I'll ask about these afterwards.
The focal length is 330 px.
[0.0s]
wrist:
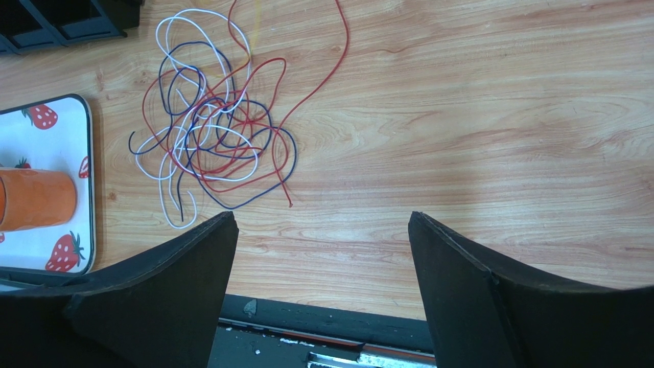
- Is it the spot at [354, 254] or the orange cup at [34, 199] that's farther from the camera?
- The orange cup at [34, 199].
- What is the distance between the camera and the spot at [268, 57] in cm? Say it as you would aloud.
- Thirty-six centimetres.
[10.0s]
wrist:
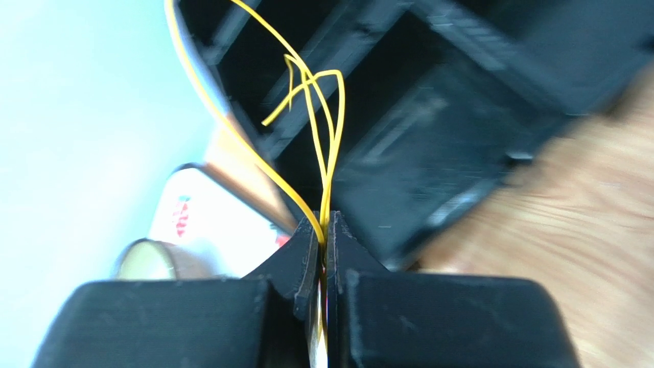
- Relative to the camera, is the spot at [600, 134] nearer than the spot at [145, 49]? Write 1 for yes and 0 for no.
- 1
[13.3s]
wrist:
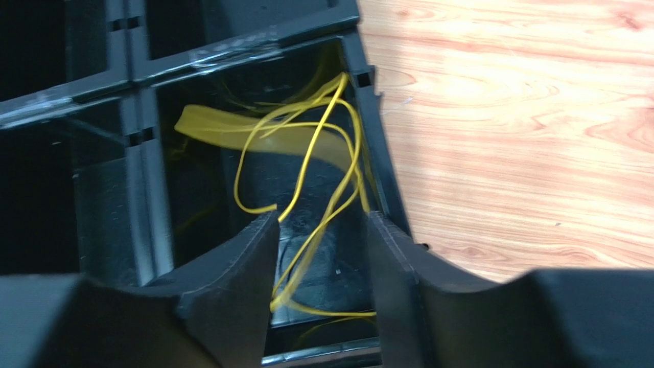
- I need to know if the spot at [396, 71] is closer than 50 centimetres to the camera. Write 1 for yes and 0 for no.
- 1
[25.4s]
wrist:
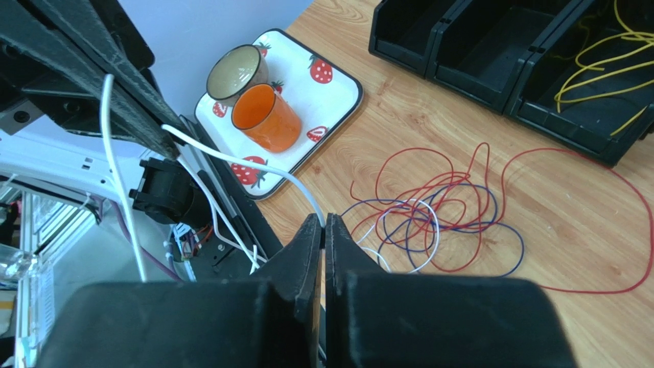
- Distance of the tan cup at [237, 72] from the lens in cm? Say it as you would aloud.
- Sixty-three centimetres.
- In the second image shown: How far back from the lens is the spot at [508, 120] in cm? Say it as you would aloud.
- Twenty-two centimetres.
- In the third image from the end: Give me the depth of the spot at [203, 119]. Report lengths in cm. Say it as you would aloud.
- Forty-three centimetres.
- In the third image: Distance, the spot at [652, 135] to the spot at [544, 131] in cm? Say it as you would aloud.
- Six centimetres.
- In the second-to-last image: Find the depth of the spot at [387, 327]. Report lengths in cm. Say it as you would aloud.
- Ten centimetres.
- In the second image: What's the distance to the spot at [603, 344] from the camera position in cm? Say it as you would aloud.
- Eighteen centimetres.
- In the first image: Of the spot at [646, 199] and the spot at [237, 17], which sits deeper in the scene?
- The spot at [237, 17].
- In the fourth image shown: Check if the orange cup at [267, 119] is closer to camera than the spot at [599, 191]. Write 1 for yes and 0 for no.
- 0
